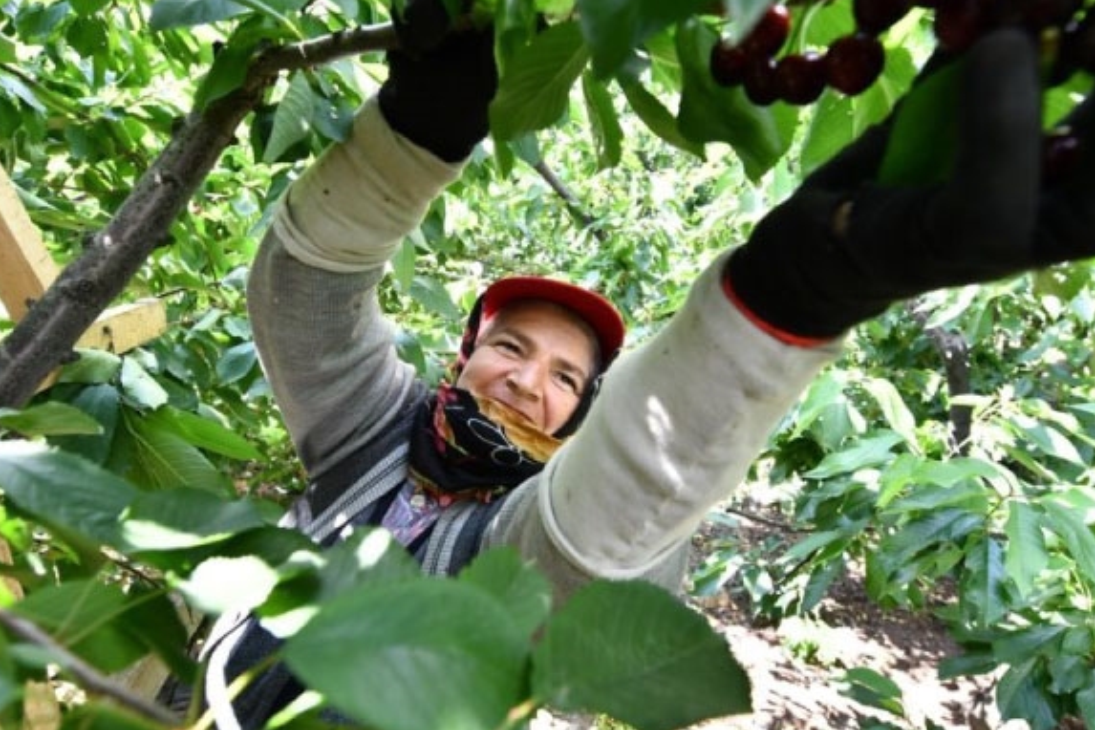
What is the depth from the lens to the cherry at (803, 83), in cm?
50.3
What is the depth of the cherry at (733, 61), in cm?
54.1
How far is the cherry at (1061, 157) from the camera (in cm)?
33.8
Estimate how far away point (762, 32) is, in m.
0.509
